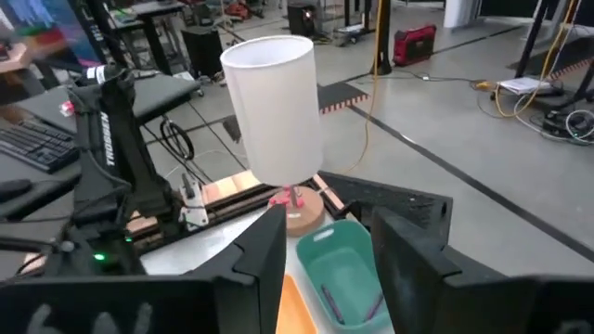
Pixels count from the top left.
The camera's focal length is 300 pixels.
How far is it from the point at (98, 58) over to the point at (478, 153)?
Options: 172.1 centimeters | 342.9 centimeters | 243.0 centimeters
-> 243.0 centimeters
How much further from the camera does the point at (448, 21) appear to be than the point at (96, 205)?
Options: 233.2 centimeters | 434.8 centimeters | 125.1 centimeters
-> 434.8 centimeters
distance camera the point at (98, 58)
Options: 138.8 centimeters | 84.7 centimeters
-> 84.7 centimeters
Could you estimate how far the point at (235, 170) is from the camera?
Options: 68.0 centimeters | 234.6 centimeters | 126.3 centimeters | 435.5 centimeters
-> 234.6 centimeters
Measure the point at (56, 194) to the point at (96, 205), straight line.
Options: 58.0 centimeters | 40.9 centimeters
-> 58.0 centimeters
